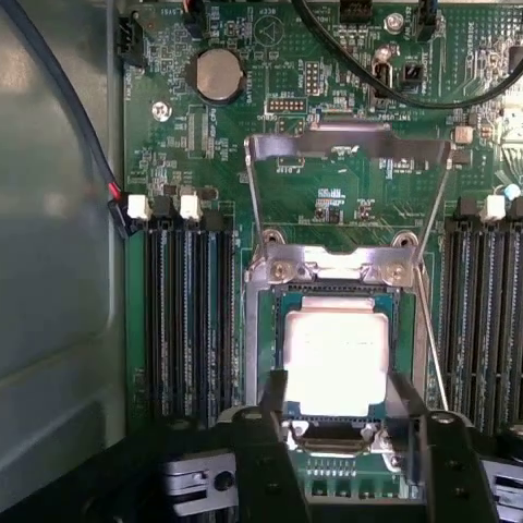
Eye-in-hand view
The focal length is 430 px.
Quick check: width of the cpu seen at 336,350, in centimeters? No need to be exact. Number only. 4
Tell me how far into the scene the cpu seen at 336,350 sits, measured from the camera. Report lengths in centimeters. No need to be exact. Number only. 18
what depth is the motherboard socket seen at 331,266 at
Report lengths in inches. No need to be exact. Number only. 7
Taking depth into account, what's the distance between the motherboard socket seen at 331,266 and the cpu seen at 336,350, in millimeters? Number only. 35
